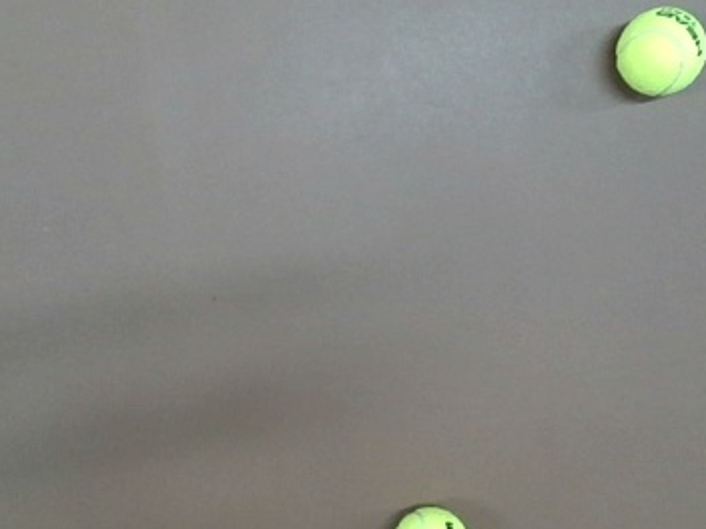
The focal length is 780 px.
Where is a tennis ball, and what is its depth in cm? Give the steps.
Position in the image: (662, 49)
Edges: (661, 9), (661, 95)
Apparent span = 95 − 9 = 86 px
Physical span ≈ 6.5 cm
Distance = focal length × physical span / apparent span = 780 × 6.5 / 86 = 59.0 cm
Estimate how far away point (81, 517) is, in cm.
71.0
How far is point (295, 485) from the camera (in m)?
0.706
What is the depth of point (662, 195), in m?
0.662
